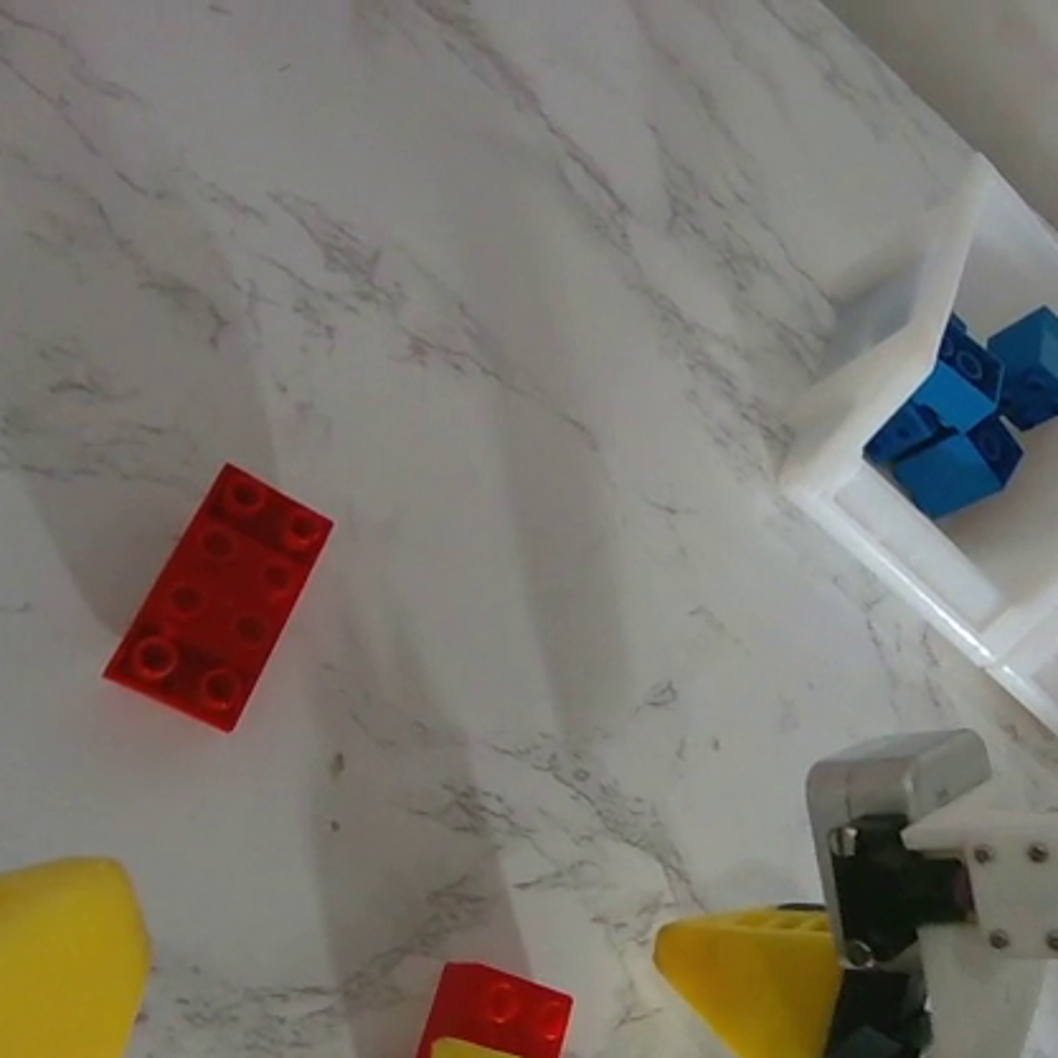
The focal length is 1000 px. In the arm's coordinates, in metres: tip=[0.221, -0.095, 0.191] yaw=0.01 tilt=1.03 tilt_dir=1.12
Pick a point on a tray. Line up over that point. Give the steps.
Tray: pixel (912, 343)
Spot straight below the gripper: (176, 942)
Gap right in the image ≈ 0.198 m
Gap up in the image ≈ 0.209 m
Image right, in the arm's axes = (cos(yaw), sin(yaw)) = (cos(0.01), sin(0.01)) = (1.000, 0.010)
Image up, in the arm's axes = (-sin(yaw), cos(yaw)) = (-0.010, 1.000)
Move = gap right * image right + gap up * image up = 0.198 * (1.000, 0.010) + 0.209 * (-0.010, 1.000) = (0.196, 0.211) m
New position = tip + move = (0.221, -0.095) + (0.196, 0.211) = (0.417, 0.116) m
Distance to move = sqrt(0.196^2 + 0.211^2) = 0.288 m
Lined up before the move (within 0.02 m)? 0.288 >= 0.02, so no
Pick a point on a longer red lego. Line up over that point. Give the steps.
Longer red lego: pixel (219, 597)
Spot straight below the gripper: (176, 942)
Gap right in the image ≈ -0.007 m, after correcting for the viewing angle (in raw pixels, the point is right of the landing spot)
Gap up in the image ≈ 0.079 m
Image right, in the arm's axes = (cos(yaw), sin(yaw)) = (cos(0.01), sin(0.01)) = (1.000, 0.010)
Image up, in the arm's axes = (-sin(yaw), cos(yaw)) = (-0.010, 1.000)
Move = gap right * image right + gap up * image up = -0.007 * (1.000, 0.010) + 0.079 * (-0.010, 1.000) = (-0.008, 0.079) m
New position = tip + move = (0.221, -0.095) + (-0.008, 0.079) = (0.213, -0.016) m
Distance to move = sqrt((-0.008)^2 + 0.079^2) = 0.079 m
Lined up before the move (within 0.02 m)? 0.079 >= 0.02, so no
